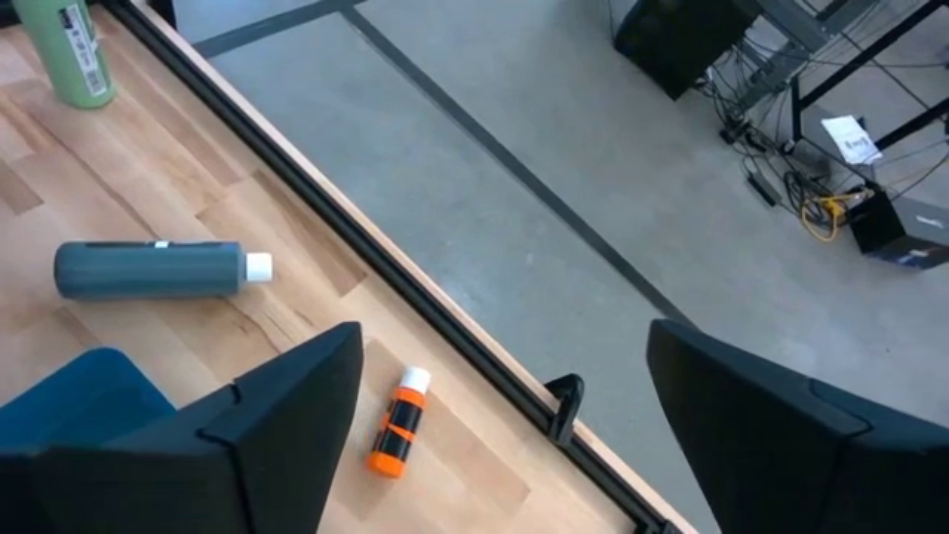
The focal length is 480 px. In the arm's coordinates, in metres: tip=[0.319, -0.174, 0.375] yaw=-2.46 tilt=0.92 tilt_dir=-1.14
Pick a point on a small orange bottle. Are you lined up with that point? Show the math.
Small orange bottle: pixel (407, 407)
Spot straight below the gripper: (350, 488)
Error right in the picture ≈ 0.040 m
Error up in the picture ≈ 0.069 m
Picture right, in the arm's axes = (cos(yaw), sin(yaw)) = (cos(-2.46), sin(-2.46)) = (-0.777, -0.630)
Picture up, in the arm's axes = (-sin(yaw), cos(yaw)) = (0.630, -0.777)
Move = error right × picture right + error up × picture up = 0.040 × (-0.777, -0.630) + 0.069 × (0.630, -0.777) = (0.012, -0.079) m
Goal = tip + move = (0.319, -0.174) + (0.012, -0.079) = (0.331, -0.253) m
Length of the move = √(0.012² + (-0.079)²) = 0.080 m
Lined up (within 0.02 m)? 0.080 ≥ 0.02, so no
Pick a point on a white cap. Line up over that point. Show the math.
White cap: pixel (258, 260)
Spot straight below the gripper: (350, 488)
Error right in the picture ≈ -0.113 m
Error up in the picture ≈ 0.188 m
Picture right, in the arm's axes = (cos(yaw), sin(yaw)) = (cos(-2.46), sin(-2.46)) = (-0.777, -0.630)
Picture up, in the arm's axes = (-sin(yaw), cos(yaw)) = (0.630, -0.777)
Move = error right × picture right + error up × picture up = -0.113 × (-0.777, -0.630) + 0.188 × (0.630, -0.777) = (0.206, -0.075) m
Goal = tip + move = (0.319, -0.174) + (0.206, -0.075) = (0.525, -0.249) m
Length of the move = √(0.206² + (-0.075)²) = 0.219 m
Lined up already (within 0.02 m)? 0.219 ≥ 0.02, so no
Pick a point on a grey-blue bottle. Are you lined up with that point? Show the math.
Grey-blue bottle: pixel (107, 269)
Spot straight below the gripper: (350, 488)
Error right in the picture ≈ -0.223 m
Error up in the picture ≈ 0.152 m
Picture right, in the arm's axes = (cos(yaw), sin(yaw)) = (cos(-2.46), sin(-2.46)) = (-0.777, -0.630)
Picture up, in the arm's axes = (-sin(yaw), cos(yaw)) = (0.630, -0.777)
Move = error right × picture right + error up × picture up = -0.223 × (-0.777, -0.630) + 0.152 × (0.630, -0.777) = (0.269, 0.022) m
Goal = tip + move = (0.319, -0.174) + (0.269, 0.022) = (0.588, -0.152) m
Length of the move = √(0.269² + 0.022²) = 0.270 m
Lined up (within 0.02 m)? 0.270 ≥ 0.02, so no
